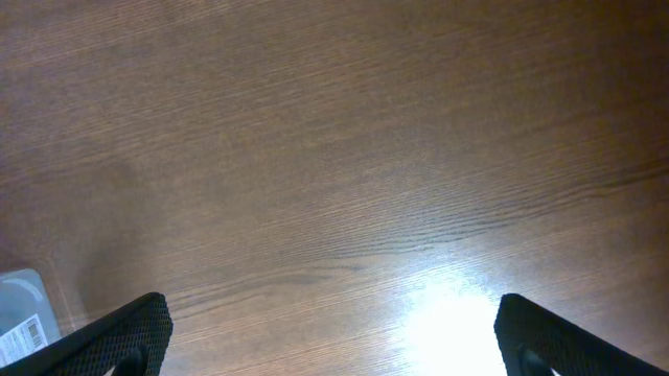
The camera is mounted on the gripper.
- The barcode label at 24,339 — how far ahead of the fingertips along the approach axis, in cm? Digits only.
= 14.1
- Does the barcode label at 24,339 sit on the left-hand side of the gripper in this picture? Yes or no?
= yes
